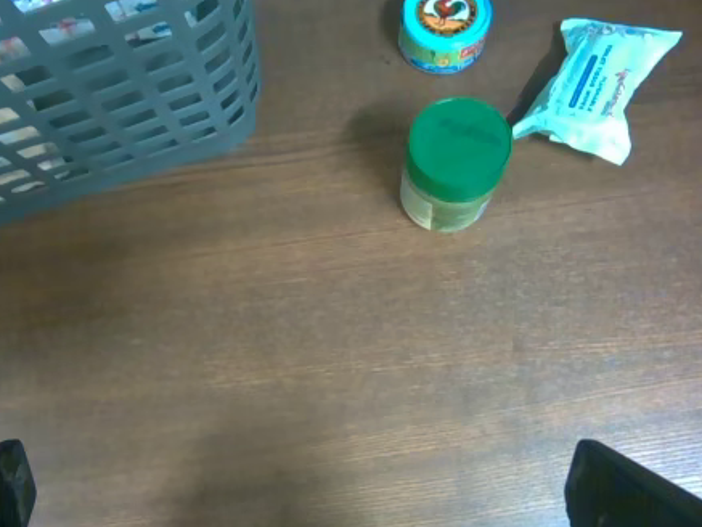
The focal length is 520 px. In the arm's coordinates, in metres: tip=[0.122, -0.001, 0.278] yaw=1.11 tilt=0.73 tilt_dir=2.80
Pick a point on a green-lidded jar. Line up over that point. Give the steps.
Green-lidded jar: pixel (458, 147)
Spot straight below the gripper: (347, 444)
Error right in the picture: about 0.077 m
Error up in the picture: about 0.184 m
Picture right, in the arm's axes = (cos(yaw), sin(yaw)) = (cos(1.11), sin(1.11)) = (0.445, 0.896)
Picture up, in the arm's axes = (-sin(yaw), cos(yaw)) = (-0.896, 0.445)
Move = error right * picture right + error up * picture up = 0.077 * (0.445, 0.896) + 0.184 * (-0.896, 0.445) = (-0.131, 0.151) m
New position = tip + move = (0.122, -0.001) + (-0.131, 0.151) = (-0.009, 0.150) m
Distance to move = sqrt((-0.131)^2 + 0.151^2) = 0.200 m
Lined up before the move (within 0.02 m)? 0.200 >= 0.02, so no
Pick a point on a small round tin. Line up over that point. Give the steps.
Small round tin: pixel (447, 13)
Spot straight below the gripper: (347, 444)
Error right in the picture: about 0.090 m
Error up in the picture: about 0.337 m
Picture right, in the arm's axes = (cos(yaw), sin(yaw)) = (cos(1.11), sin(1.11)) = (0.445, 0.896)
Picture up, in the arm's axes = (-sin(yaw), cos(yaw)) = (-0.896, 0.445)
Move = error right * picture right + error up * picture up = 0.090 * (0.445, 0.896) + 0.337 * (-0.896, 0.445) = (-0.262, 0.231) m
New position = tip + move = (0.122, -0.001) + (-0.262, 0.231) = (-0.140, 0.230) m
Distance to move = sqrt((-0.262)^2 + 0.231^2) = 0.349 m
Lined up before the move (within 0.02 m)? 0.349 >= 0.02, so no
